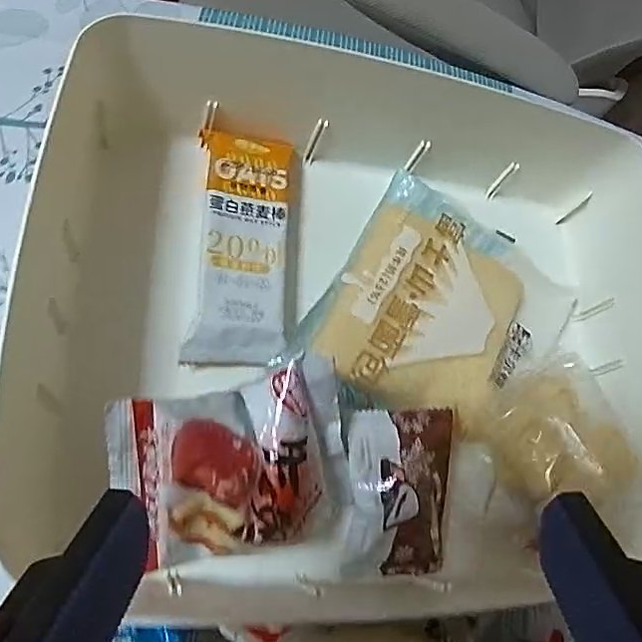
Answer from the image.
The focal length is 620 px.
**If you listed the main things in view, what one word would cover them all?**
Snacks

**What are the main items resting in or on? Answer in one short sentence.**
They are lying in a white plastic bin with slots along its sides.

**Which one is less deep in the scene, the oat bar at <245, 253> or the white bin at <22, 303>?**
the white bin

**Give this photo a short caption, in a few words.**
Packaged snacks in a white bin

